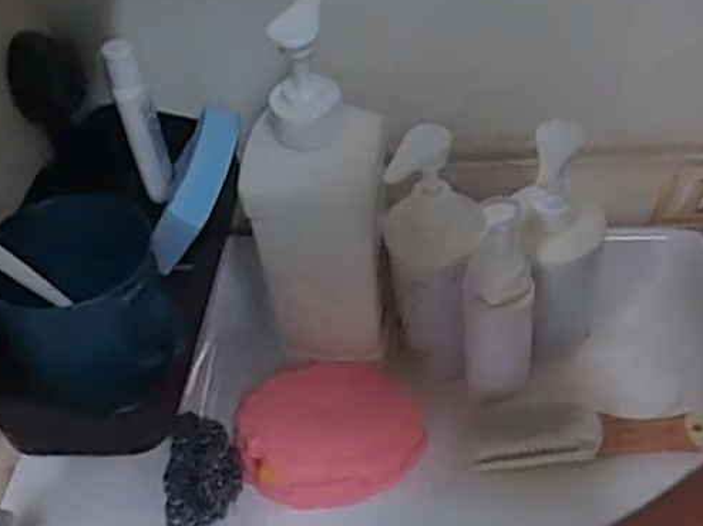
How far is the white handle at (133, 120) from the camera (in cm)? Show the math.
Edges: (113, 38), (166, 200)
True span ≈ 11.9 cm
Apparent span = √((166 − 113)² + (200 − 38)²) = 170 px
Focal length ≈ 830 px
Distance from the camera = focal length × true span / apparent span = 830 × 11.9 / 170 = 58.1 cm
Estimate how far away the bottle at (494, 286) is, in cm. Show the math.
Edges: (498, 198), (498, 396)
True span ≈ 12.6 cm
Apparent span = 396 − 198 = 198 px
Distance from the camera = focal length × true span / apparent span = 830 × 12.6 / 198 = 52.8 cm
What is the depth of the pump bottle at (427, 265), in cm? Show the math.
Edges: (440, 124), (433, 373)
True span ≈ 16.2 cm
Apparent span = √((440 − 433)² + (373 − 124)²) = 249 px
Distance from the camera = focal length × true span / apparent span = 830 × 16.2 / 249 = 54.0 cm
